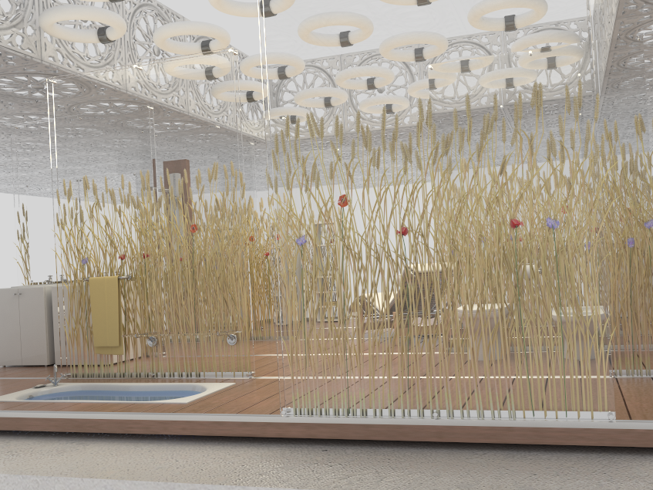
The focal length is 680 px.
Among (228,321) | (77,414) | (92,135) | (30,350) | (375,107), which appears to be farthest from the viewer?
(30,350)

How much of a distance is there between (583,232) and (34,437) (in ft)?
12.0

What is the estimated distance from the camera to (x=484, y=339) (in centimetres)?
353

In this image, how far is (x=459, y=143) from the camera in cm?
358

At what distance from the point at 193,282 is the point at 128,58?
316 cm

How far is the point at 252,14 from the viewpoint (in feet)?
19.2

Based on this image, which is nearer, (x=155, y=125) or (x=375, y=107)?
(x=375, y=107)

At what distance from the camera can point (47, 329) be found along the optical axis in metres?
6.90

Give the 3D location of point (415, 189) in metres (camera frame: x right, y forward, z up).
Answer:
(0.48, 3.66, 0.30)

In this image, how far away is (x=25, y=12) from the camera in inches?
239

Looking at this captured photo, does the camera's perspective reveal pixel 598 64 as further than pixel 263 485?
Yes

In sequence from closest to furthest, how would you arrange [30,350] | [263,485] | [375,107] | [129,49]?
1. [263,485]
2. [375,107]
3. [30,350]
4. [129,49]

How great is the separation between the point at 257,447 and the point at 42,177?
4.97m

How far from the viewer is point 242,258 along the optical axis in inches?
212

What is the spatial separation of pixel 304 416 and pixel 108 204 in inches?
115

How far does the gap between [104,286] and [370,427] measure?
2.94m

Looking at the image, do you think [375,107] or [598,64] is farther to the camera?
[598,64]

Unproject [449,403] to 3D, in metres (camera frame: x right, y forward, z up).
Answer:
(0.65, 3.59, -0.84)

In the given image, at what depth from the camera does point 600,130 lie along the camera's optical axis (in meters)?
4.51

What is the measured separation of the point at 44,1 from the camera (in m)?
6.30

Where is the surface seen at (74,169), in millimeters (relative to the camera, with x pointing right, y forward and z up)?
(-2154, 5940, 646)

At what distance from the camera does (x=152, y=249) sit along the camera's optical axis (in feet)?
18.6

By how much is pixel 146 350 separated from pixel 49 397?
792 mm
